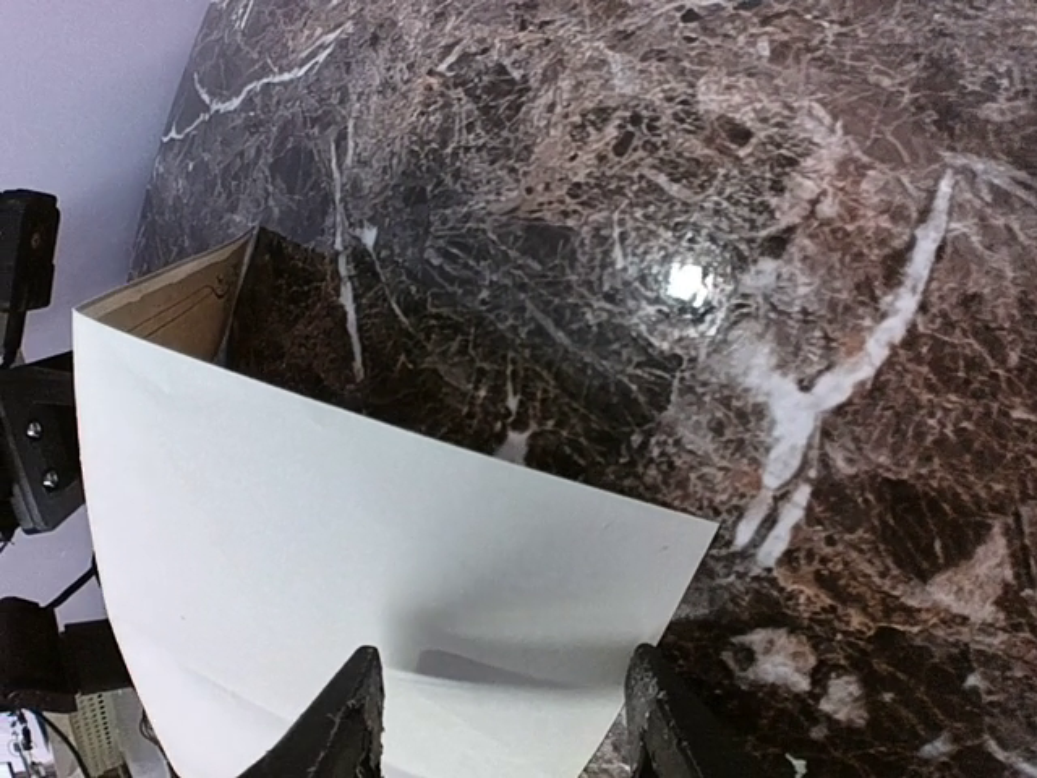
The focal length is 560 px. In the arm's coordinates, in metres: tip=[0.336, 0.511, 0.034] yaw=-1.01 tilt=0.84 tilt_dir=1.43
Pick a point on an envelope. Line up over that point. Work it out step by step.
Envelope: at (279, 530)
Going straight down, the gripper lands at: (540, 654)
Offset right in the picture ~ -0.047 m
Offset up in the picture ~ 0.023 m
Picture right, in the arm's axes = (cos(yaw), sin(yaw)) = (cos(-1.01), sin(-1.01)) = (0.532, -0.847)
Picture up, in the arm's axes = (-sin(yaw), cos(yaw)) = (0.847, 0.532)
Move = offset right * picture right + offset up * picture up = -0.047 * (0.532, -0.847) + 0.023 * (0.847, 0.532) = (-0.006, 0.052) m
New position = tip + move = (0.336, 0.511) + (-0.006, 0.052) = (0.330, 0.563) m
Length of the move = sqrt((-0.006)**2 + 0.052**2) = 0.052 m
Lined up to begin with (within 0.02 m)? 0.052 >= 0.02, so no
